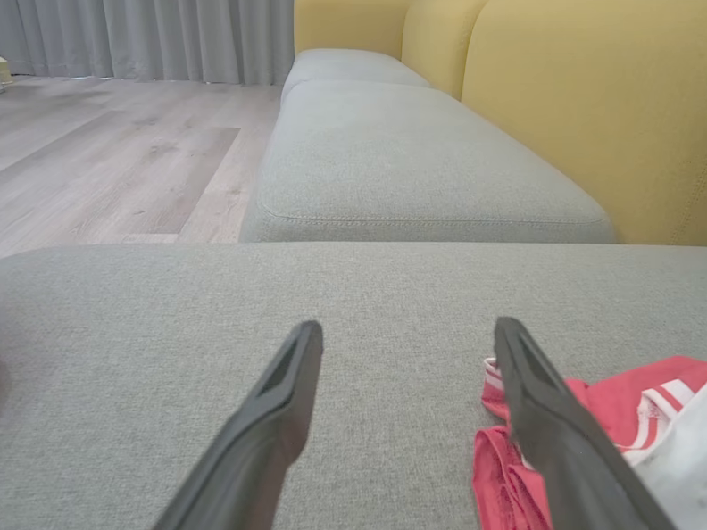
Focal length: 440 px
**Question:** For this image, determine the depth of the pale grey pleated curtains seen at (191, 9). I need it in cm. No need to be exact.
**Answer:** I'd estimate 338 cm.

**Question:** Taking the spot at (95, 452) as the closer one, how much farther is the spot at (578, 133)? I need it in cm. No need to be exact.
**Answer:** About 60 cm.

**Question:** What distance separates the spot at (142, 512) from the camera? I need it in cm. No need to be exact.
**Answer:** It's about 19 cm away.

